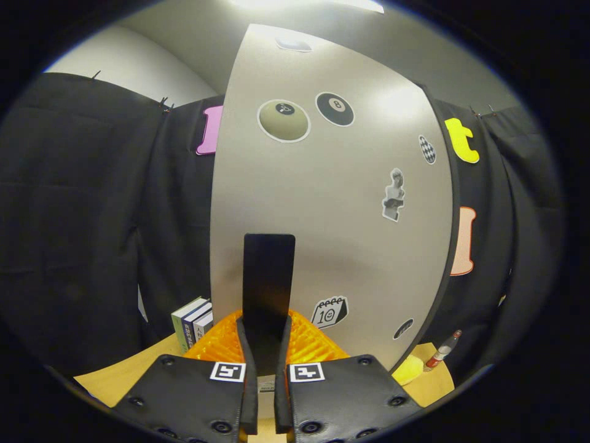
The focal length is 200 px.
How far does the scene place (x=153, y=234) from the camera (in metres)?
0.658

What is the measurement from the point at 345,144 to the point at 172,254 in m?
0.746

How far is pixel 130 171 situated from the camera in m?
0.601

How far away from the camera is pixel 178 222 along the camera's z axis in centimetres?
66.4

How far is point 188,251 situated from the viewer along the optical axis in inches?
26.06

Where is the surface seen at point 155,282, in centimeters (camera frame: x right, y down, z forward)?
(-56.8, 28.6, 65.1)

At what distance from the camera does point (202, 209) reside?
0.669 metres

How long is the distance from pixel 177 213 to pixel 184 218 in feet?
0.133

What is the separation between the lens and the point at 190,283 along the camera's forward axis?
2.161 ft

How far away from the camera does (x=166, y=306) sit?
2.130ft

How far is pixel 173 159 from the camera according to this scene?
0.669 meters

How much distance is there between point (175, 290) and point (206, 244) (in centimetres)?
26.9

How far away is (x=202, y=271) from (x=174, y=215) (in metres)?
0.267

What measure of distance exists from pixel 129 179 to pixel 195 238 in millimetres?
416

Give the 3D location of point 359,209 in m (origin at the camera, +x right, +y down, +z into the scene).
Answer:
(0.055, -0.012, 0.164)

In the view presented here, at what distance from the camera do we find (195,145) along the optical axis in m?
0.667

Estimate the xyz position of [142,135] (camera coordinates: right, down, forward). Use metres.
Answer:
(-0.660, -0.461, 0.626)

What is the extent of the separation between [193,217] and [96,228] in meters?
0.405
